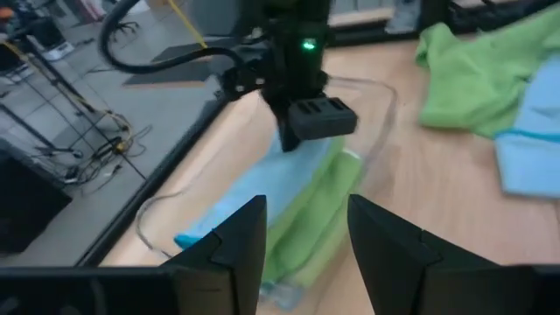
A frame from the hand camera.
Between the green cloth @ column 311, row 237 and the light blue towel @ column 528, row 143, the end effector is closest to the green cloth.
